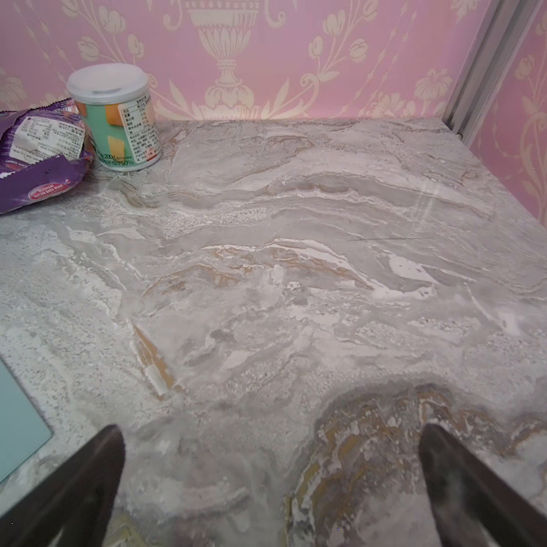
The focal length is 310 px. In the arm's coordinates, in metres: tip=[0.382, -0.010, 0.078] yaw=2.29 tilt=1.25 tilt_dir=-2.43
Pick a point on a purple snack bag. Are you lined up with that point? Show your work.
Purple snack bag: pixel (5, 174)
Going straight down, the gripper lands at: (268, 493)
Error right in the picture ≈ -0.206 m
Error up in the picture ≈ 0.182 m
Picture right, in the arm's axes = (cos(yaw), sin(yaw)) = (cos(2.29), sin(2.29)) = (-0.659, 0.752)
Picture up, in the arm's axes = (-sin(yaw), cos(yaw)) = (-0.752, -0.659)
Move = error right × picture right + error up × picture up = -0.206 × (-0.659, 0.752) + 0.182 × (-0.752, -0.659) = (-0.001, -0.275) m
Goal = tip + move = (0.382, -0.010) + (-0.001, -0.275) = (0.381, -0.285) m
Distance to move = √((-0.001)² + (-0.275)²) = 0.275 m
Lined up (within 0.02 m)? 0.275 ≥ 0.02, so no
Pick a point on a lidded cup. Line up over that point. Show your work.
Lidded cup: pixel (116, 119)
Going straight down, the gripper lands at: (268, 493)
Error right in the picture ≈ -0.136 m
Error up in the picture ≈ 0.244 m
Picture right, in the arm's axes = (cos(yaw), sin(yaw)) = (cos(2.29), sin(2.29)) = (-0.659, 0.752)
Picture up, in the arm's axes = (-sin(yaw), cos(yaw)) = (-0.752, -0.659)
Move = error right × picture right + error up × picture up = -0.136 × (-0.659, 0.752) + 0.244 × (-0.752, -0.659) = (-0.094, -0.263) m
Goal = tip + move = (0.382, -0.010) + (-0.094, -0.263) = (0.288, -0.273) m
Distance to move = √((-0.094)² + (-0.263)²) = 0.279 m
Lined up to begin with (within 0.02 m)? 0.279 ≥ 0.02, so no
